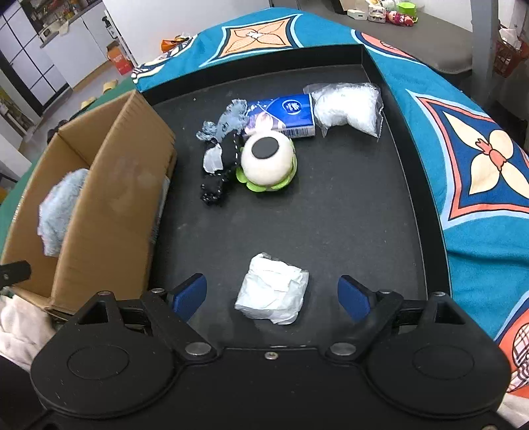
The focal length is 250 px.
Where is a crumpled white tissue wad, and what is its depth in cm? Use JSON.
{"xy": [273, 293], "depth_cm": 14.9}
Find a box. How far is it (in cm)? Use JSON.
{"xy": [109, 205], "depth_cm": 15.5}
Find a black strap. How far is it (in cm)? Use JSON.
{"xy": [220, 172], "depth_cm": 21.6}
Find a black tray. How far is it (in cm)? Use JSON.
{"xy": [331, 215], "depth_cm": 19.4}
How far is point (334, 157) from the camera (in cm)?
21.7
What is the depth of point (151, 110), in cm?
20.0
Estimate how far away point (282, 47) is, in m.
0.340
